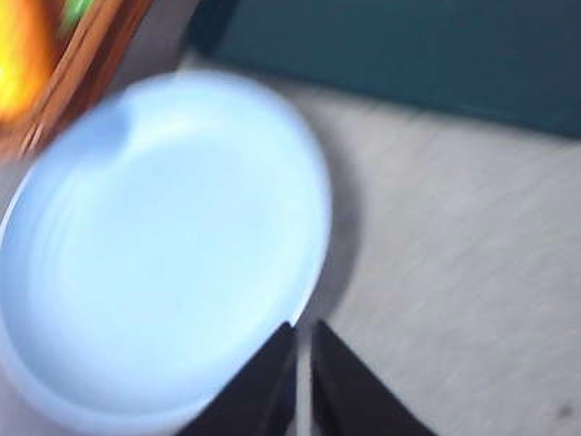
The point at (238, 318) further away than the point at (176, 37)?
no
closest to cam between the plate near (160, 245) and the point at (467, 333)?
the point at (467, 333)
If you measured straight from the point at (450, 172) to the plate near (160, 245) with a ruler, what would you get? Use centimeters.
about 16.6 cm
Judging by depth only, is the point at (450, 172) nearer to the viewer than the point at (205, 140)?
yes
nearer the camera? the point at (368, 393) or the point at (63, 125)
the point at (368, 393)
